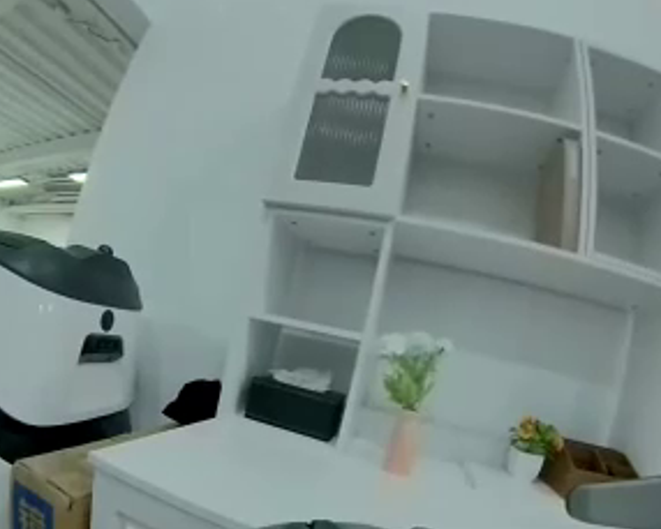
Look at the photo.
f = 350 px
What depth would a depth sensor at the camera report for the point at [183, 95]?
[1] 16.7 centimetres
[2] 134.2 centimetres
[3] 33.4 centimetres
[4] 66.9 centimetres
Answer: 2
Camera distance of the point at [248, 287]?
[1] 78.3 centimetres
[2] 34.9 centimetres
[3] 52.3 centimetres
Answer: 1
depth of the point at [488, 160] relative to the point at [625, 278], how much more
[1] 16.4 centimetres
[2] 32.2 centimetres
Answer: 2
the depth at the point at [253, 481]?
[1] 58.8 centimetres
[2] 41.3 centimetres
Answer: 2
